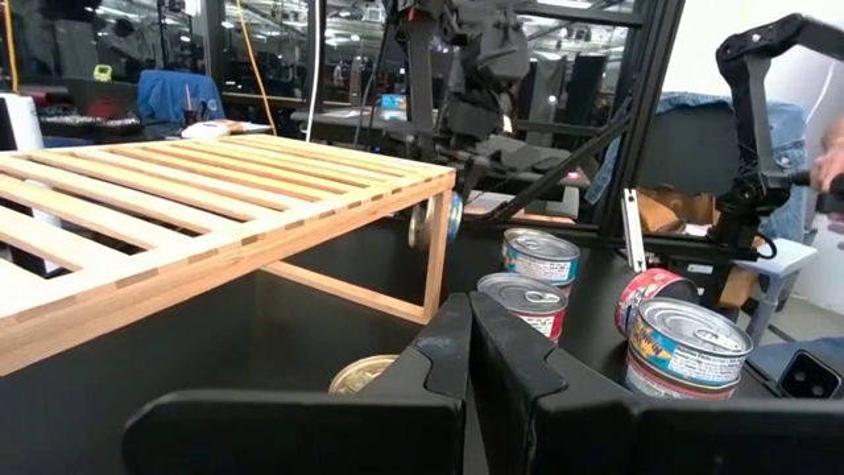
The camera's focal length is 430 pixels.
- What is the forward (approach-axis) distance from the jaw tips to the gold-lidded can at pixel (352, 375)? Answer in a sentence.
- Along the tool axis, the gold-lidded can at pixel (352, 375) sits beyond the tool tip by 15.0 cm.
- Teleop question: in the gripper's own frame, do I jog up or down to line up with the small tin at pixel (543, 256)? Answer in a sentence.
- To aim directly at the small tin at pixel (543, 256), the end effector must shift, in its own frame, down.
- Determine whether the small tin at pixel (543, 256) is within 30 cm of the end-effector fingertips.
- No
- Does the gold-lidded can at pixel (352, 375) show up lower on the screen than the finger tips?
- Yes.
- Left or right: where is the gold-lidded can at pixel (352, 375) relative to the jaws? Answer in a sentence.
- The gold-lidded can at pixel (352, 375) is positioned to the gripper's left.
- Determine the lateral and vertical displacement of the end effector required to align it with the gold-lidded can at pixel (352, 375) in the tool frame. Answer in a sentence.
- The in-plane displacement from the gripper axis to the gold-lidded can at pixel (352, 375) amounts to 6.2 cm left and 13.4 cm down.
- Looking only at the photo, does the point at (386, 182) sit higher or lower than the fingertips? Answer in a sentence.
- In the photo, the point at (386, 182) appears higher than the fingertips.
